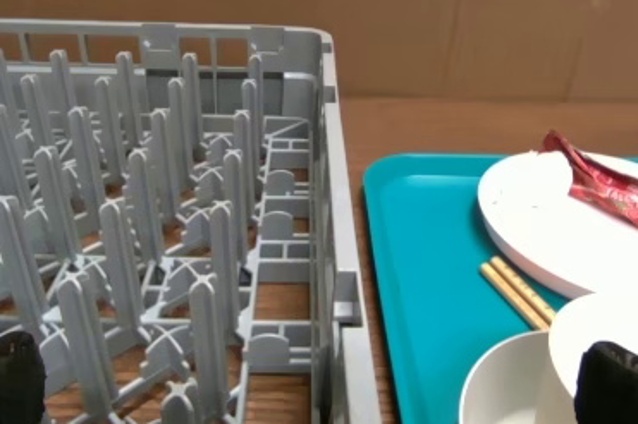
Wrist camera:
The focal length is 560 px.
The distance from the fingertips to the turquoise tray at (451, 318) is 253 mm.
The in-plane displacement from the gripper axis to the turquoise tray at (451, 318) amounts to 81 mm to the right and 152 mm down.
